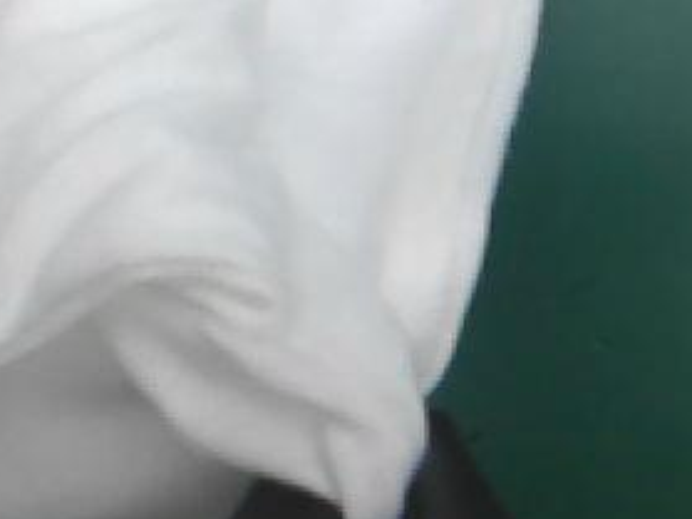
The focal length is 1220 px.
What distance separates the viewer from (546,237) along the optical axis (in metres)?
0.188

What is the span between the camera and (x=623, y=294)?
19.0 cm

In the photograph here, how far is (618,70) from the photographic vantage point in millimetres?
180

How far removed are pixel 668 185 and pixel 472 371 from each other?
42mm

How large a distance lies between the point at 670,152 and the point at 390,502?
0.098m

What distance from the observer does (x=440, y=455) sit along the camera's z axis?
10.9 centimetres

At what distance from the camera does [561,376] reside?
0.639 feet

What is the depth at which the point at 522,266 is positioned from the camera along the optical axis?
0.624 ft

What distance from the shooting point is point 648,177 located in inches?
7.24

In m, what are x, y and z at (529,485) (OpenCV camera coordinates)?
(0.030, 0.036, 0.201)

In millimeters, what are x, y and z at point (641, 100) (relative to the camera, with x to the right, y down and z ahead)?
(44, -24, 181)

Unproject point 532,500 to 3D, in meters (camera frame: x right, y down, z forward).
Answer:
(0.030, 0.039, 0.201)

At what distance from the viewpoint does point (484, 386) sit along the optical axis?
0.645 feet

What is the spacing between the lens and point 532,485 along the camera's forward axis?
0.659 ft
